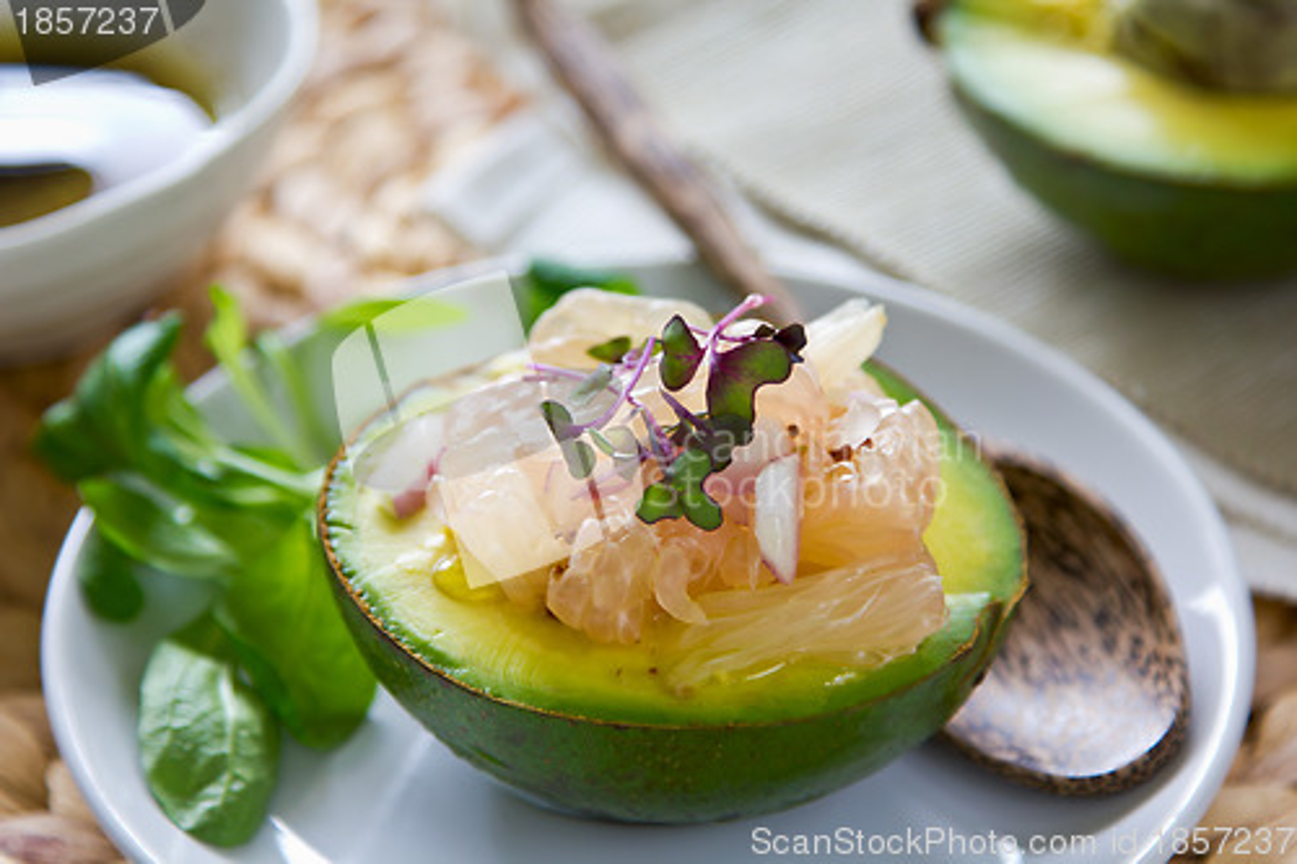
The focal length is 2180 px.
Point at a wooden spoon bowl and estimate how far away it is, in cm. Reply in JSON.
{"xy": [1080, 652], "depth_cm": 35.2}
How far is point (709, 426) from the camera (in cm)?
30.6
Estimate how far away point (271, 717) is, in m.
0.343
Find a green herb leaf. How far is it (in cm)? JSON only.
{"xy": [206, 738], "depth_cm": 33.6}
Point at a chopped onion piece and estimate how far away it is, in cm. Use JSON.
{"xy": [779, 517], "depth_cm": 29.8}
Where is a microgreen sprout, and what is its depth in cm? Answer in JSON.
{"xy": [688, 429], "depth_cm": 30.7}
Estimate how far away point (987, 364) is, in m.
0.400
